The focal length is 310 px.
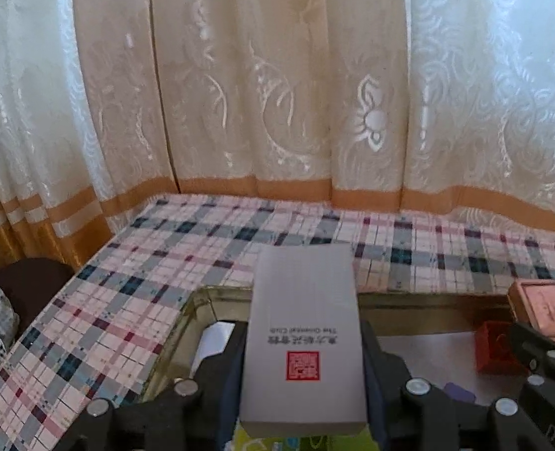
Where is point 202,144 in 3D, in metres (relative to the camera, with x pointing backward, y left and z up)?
(-0.385, 0.100, 0.108)

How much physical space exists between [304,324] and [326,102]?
0.271 metres

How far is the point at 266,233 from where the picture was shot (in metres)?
0.336

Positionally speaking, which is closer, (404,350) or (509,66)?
(404,350)

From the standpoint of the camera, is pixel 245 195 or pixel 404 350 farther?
pixel 245 195

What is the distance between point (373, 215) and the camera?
0.345 metres

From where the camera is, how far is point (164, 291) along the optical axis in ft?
0.894

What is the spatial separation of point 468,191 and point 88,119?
0.524 metres

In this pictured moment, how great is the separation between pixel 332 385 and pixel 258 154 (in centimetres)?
32.3

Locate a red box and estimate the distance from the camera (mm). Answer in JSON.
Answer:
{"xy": [497, 351], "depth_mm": 145}

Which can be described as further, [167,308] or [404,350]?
[167,308]

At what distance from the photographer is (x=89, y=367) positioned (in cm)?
19.9

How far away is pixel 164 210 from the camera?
1.355ft

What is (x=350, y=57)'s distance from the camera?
259mm

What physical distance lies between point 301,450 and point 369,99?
0.986 feet

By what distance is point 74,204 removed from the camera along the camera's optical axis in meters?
0.483

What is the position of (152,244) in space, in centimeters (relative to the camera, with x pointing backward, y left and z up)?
(-34.2, 15.0, -2.0)

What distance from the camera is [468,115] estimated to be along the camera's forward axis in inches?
10.46

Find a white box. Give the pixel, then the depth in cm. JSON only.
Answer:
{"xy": [303, 340], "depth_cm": 9.8}
